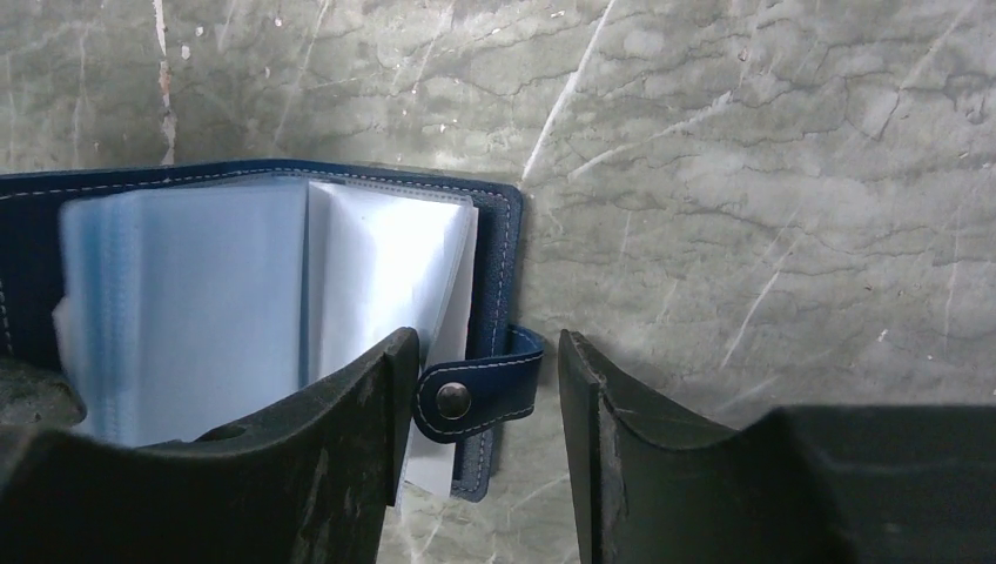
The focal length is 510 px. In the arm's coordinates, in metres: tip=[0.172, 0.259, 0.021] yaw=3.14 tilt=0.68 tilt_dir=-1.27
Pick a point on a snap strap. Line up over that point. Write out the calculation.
Snap strap: at (476, 394)
Going straight down, the gripper lands at: (487, 343)
Gap right in the picture: about 0.001 m
Gap up in the picture: about -0.009 m
Picture right, in the arm's axes = (cos(yaw), sin(yaw)) = (cos(3.14), sin(3.14)) = (-1.000, 0.002)
Picture up, in the arm's axes = (-sin(yaw), cos(yaw)) = (-0.002, -1.000)
Move = gap right * picture right + gap up * picture up = 0.001 * (-1.000, 0.002) + (-0.009) * (-0.002, -1.000) = (-0.001, 0.009) m
Target = tip + move = (0.172, 0.259) + (-0.001, 0.009) = (0.171, 0.268) m
Length of the move = sqrt((-0.001)^2 + 0.009^2) = 0.009 m
Already lined up (within 0.02 m)? 0.009 < 0.02, so yes
